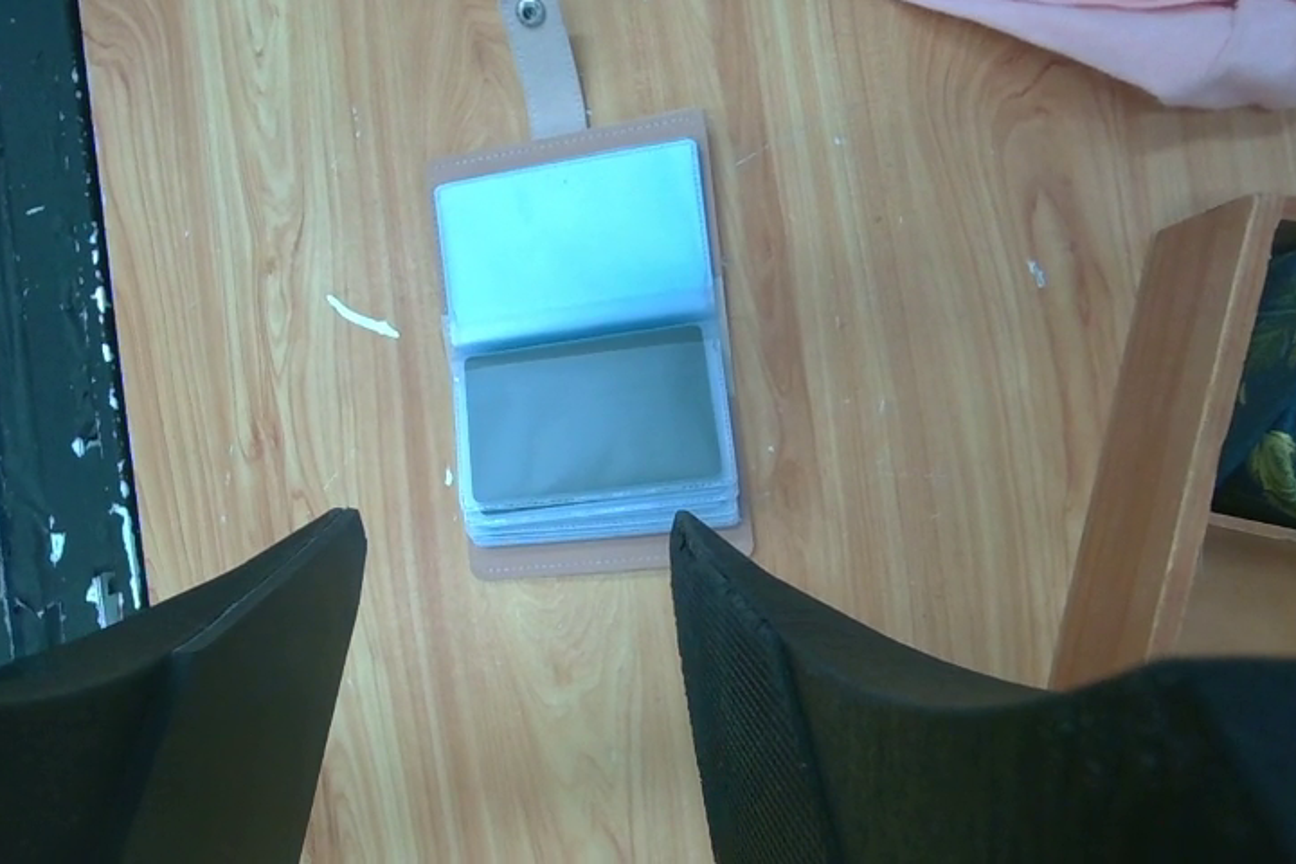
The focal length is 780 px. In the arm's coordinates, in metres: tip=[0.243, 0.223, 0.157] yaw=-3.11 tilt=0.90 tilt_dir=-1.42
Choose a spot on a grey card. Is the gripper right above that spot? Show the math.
Grey card: pixel (593, 423)
Spot straight below the gripper: (573, 494)
Error right in the picture ≈ 0.007 m
Error up in the picture ≈ 0.024 m
Picture right, in the arm's axes = (cos(yaw), sin(yaw)) = (cos(-3.11), sin(-3.11)) = (-1.000, -0.032)
Picture up, in the arm's axes = (-sin(yaw), cos(yaw)) = (0.032, -1.000)
Move = error right * picture right + error up * picture up = 0.007 * (-1.000, -0.032) + 0.024 * (0.032, -1.000) = (-0.006, -0.024) m
New position = tip + move = (0.243, 0.223) + (-0.006, -0.024) = (0.237, 0.199) m
Length of the move = sqrt((-0.006)^2 + (-0.024)^2) = 0.025 m
Lined up (within 0.02 m)? 0.025 >= 0.02, so no
